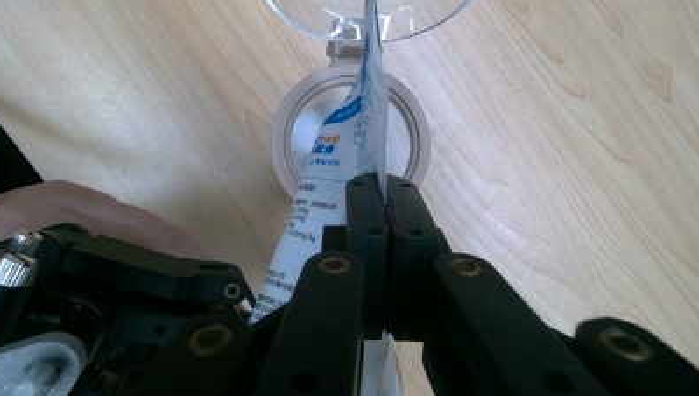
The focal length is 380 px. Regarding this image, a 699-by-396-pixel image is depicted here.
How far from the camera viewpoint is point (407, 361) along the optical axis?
284 mm

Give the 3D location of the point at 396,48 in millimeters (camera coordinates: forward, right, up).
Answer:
(281, 35, 111)

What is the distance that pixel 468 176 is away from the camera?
28.9 cm

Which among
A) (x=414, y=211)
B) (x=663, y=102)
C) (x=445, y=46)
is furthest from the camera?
(x=663, y=102)

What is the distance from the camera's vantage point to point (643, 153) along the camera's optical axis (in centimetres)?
30.6

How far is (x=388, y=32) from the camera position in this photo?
0.166 m

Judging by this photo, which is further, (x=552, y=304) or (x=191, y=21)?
(x=552, y=304)

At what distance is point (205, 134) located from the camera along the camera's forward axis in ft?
0.868

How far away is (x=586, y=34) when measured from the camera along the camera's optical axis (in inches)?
11.76

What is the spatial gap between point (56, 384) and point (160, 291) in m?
0.034

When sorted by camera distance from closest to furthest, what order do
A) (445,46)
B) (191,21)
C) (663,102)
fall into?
(191,21), (445,46), (663,102)

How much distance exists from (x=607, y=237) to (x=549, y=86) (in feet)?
0.422

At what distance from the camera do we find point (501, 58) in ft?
0.954

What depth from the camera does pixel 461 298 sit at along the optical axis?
2.61 inches

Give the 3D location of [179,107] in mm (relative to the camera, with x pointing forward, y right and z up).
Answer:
(262, -119, 63)

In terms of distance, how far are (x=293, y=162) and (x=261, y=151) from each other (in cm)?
9.5

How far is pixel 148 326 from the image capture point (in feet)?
0.403

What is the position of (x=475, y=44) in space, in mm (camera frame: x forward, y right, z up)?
(288, 96, 117)

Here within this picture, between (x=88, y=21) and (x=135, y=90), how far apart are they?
0.182 feet

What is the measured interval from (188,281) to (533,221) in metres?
0.260

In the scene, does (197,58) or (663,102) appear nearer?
(197,58)

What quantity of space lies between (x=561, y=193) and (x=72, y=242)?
311 mm

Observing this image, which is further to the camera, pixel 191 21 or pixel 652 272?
pixel 652 272
